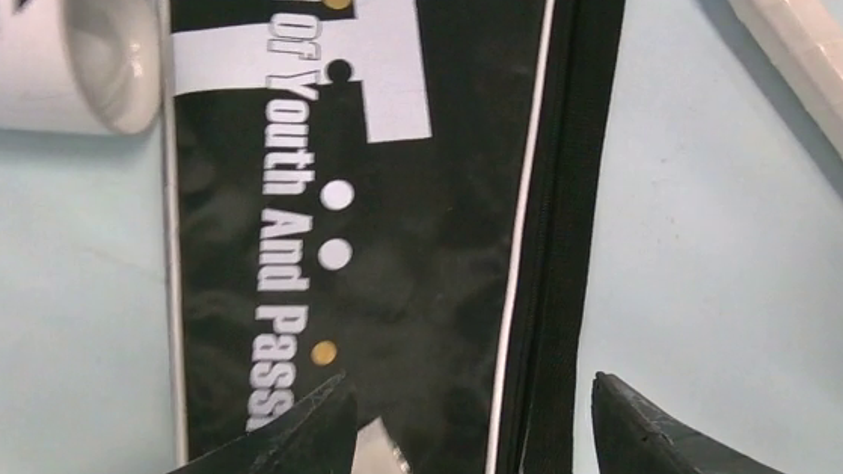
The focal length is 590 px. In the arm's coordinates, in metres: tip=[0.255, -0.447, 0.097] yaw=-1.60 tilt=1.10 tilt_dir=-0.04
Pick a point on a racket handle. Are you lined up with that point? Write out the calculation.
Racket handle: pixel (834, 80)
Spot straight below the gripper: (472, 405)
Error right in the picture ≈ 0.143 m
Error up in the picture ≈ 0.125 m
Picture right, in the arm's axes = (cos(yaw), sin(yaw)) = (cos(-1.60), sin(-1.60)) = (-0.029, -1.000)
Picture up, in the arm's axes = (-sin(yaw), cos(yaw)) = (1.000, -0.029)
Move = error right × picture right + error up × picture up = 0.143 × (-0.029, -1.000) + 0.125 × (1.000, -0.029) = (0.121, -0.147) m
Goal = tip + move = (0.255, -0.447) + (0.121, -0.147) = (0.376, -0.594) m
Length of the move = √(0.121² + (-0.147)²) = 0.190 m
Lined up (within 0.02 m)? 0.190 ≥ 0.02, so no
